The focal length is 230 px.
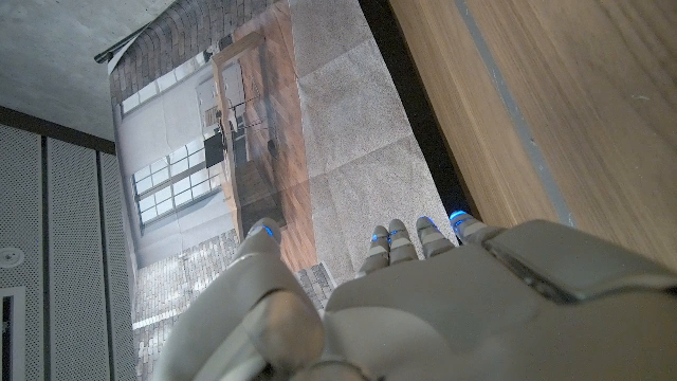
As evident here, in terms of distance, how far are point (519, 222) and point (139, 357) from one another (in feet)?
2.75

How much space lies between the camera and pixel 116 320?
100.8cm

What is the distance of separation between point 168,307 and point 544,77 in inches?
30.20

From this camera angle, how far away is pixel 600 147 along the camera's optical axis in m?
0.16

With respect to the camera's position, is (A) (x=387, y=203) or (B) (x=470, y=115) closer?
(B) (x=470, y=115)

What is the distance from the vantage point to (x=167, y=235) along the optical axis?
23.77 inches

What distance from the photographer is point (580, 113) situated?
0.17m

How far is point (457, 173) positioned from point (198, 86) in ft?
2.30

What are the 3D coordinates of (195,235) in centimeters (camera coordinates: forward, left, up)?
(57.8, 35.6, -7.5)

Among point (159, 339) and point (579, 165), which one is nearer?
point (579, 165)

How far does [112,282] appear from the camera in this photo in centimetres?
103.8

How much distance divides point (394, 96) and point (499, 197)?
27.7 centimetres

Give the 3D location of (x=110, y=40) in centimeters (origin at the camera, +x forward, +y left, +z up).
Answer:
(86.7, 84.7, 54.9)

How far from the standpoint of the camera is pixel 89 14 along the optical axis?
2.609 feet

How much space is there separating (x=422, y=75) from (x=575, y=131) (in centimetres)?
37.4

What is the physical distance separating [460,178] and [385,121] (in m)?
0.18

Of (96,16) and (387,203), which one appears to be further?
(96,16)

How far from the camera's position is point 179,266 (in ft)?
1.90

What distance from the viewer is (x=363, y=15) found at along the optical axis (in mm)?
540

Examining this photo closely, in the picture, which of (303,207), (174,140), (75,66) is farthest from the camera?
(75,66)

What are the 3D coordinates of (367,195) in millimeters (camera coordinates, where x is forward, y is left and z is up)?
(474, -56, 13)

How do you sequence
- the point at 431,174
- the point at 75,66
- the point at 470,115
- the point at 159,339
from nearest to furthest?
the point at 470,115
the point at 431,174
the point at 159,339
the point at 75,66

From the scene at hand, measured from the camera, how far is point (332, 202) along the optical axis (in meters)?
0.49
